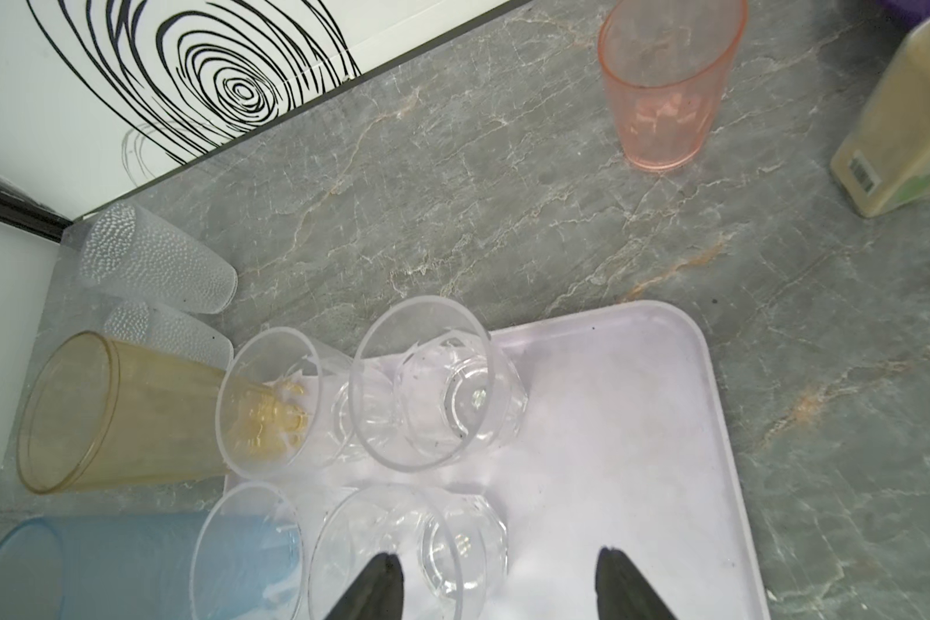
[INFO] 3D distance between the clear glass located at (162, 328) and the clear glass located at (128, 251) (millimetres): 66
